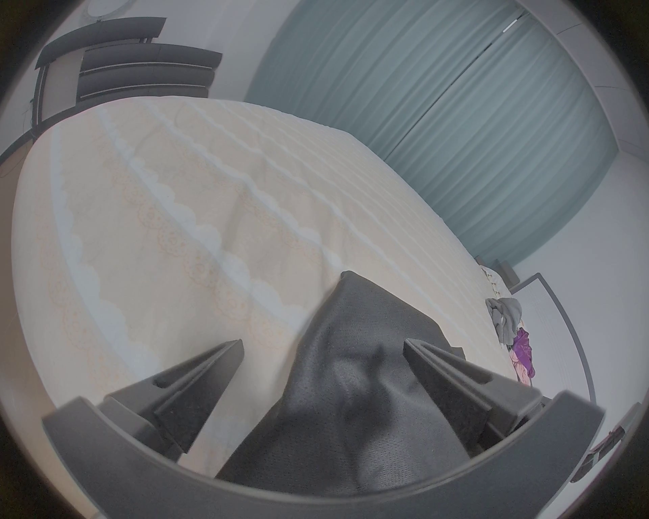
1. Is the distance from the camera to pixel (184, 328) greater than the distance to pixel (395, 122)? True or false?
false
2. Is the distance from the camera to pixel (380, 149) greater than the distance to pixel (212, 113)? True or false?
true
3. Is the distance from the camera to pixel (274, 217) greater than the distance to pixel (439, 150)? True or false?
false
4. From the camera, how far is pixel (280, 210)? Tell me briefly.
Approximately 16.8 centimetres.
5. how far is it pixel (274, 217) to pixel (395, 122)
Tell me briefly.
My estimate is 156.4 centimetres.
